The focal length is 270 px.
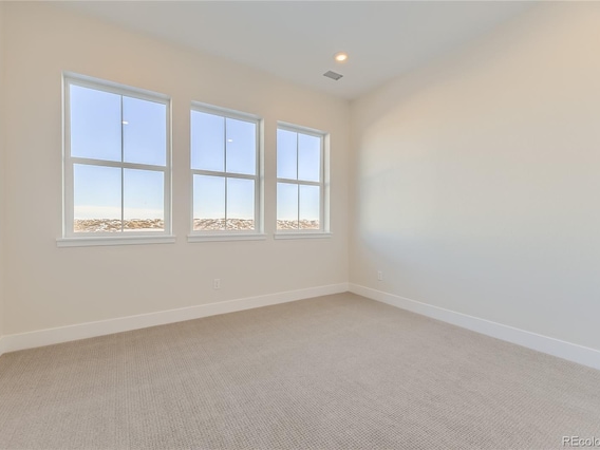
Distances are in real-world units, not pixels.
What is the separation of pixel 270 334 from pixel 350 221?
226 cm

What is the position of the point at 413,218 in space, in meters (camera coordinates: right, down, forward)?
(1.40, -0.09, 3.40)

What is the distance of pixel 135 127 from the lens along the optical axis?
274 cm

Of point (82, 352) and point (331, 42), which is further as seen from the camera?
point (331, 42)

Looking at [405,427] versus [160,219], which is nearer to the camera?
[405,427]

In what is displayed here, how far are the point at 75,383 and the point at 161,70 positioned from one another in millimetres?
2856

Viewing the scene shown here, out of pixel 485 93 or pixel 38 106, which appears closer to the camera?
pixel 38 106

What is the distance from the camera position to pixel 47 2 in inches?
88.4

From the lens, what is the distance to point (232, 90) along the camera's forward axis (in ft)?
10.5

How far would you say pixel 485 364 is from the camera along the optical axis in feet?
6.98

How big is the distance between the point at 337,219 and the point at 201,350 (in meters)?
2.65

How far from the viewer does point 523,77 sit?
2.49m

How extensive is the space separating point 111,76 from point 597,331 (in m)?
4.66

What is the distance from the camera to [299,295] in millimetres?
3769

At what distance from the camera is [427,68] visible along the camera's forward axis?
3.22 m

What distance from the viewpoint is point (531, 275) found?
2.46m

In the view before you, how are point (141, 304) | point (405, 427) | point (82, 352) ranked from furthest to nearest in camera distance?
1. point (141, 304)
2. point (82, 352)
3. point (405, 427)

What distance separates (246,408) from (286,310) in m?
1.76

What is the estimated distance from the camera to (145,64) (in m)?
2.69

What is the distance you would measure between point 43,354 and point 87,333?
13.1 inches

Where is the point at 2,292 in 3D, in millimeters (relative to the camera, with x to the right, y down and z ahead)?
(-2421, 545, 2129)

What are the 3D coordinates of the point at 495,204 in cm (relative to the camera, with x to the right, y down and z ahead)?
(190, -20, 268)

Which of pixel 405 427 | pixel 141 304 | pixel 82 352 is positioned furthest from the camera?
pixel 141 304
